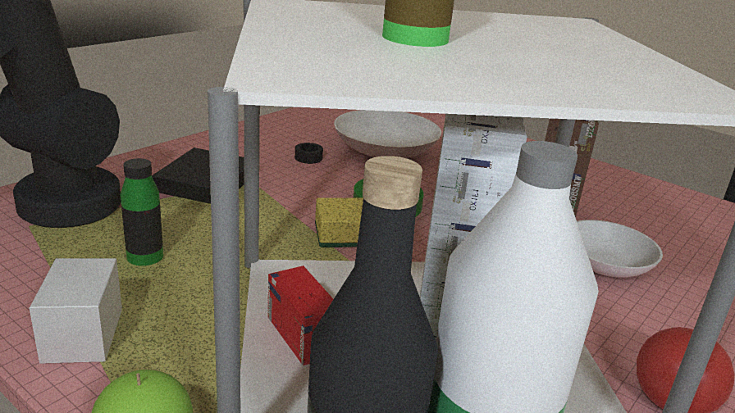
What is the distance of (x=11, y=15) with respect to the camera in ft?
2.335

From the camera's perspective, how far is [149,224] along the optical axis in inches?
29.83

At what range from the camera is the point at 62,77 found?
78.1cm

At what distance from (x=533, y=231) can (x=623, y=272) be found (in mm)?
514

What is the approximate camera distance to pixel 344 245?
2.796ft

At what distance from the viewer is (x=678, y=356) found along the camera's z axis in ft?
1.949

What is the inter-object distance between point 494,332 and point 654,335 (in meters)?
0.345

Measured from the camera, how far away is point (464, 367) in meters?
0.382

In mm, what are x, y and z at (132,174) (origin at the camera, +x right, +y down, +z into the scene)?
(-263, -36, 730)

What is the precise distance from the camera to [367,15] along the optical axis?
2.032ft

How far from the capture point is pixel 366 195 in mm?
338

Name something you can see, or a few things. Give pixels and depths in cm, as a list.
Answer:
- box (296, 307): 62.1 cm
- bowl (387, 133): 122.7 cm
- bottle (377, 310): 35.4 cm

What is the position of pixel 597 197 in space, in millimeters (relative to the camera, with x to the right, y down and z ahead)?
(375, -14, 1064)

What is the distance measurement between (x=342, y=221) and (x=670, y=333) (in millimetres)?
400

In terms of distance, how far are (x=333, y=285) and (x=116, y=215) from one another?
1.095ft

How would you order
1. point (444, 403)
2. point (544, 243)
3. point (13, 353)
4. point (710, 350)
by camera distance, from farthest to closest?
point (13, 353)
point (710, 350)
point (444, 403)
point (544, 243)

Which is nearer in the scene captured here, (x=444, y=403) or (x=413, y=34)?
(x=444, y=403)

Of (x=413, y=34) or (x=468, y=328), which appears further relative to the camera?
(x=413, y=34)
